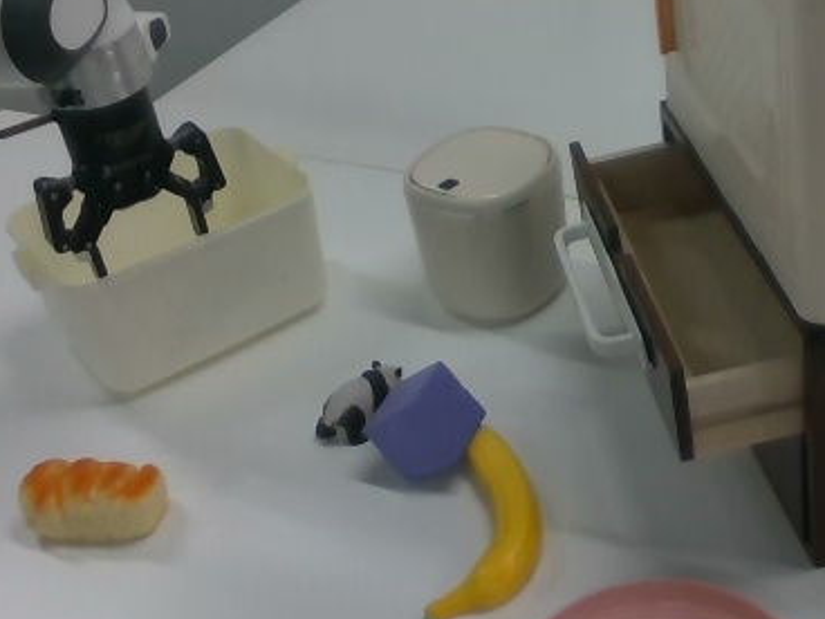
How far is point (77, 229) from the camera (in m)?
1.14
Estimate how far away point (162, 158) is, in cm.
113.6
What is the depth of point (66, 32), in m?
0.94
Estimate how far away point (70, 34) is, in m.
0.95
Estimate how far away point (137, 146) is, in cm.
109.1
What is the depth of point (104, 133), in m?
1.07
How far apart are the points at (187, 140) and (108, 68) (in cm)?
12.2
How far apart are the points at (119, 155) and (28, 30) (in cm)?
18.2
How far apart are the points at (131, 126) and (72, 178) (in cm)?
7.4
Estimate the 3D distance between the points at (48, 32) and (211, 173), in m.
0.26
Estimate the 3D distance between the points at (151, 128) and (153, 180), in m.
0.05
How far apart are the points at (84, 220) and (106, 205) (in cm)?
3.6
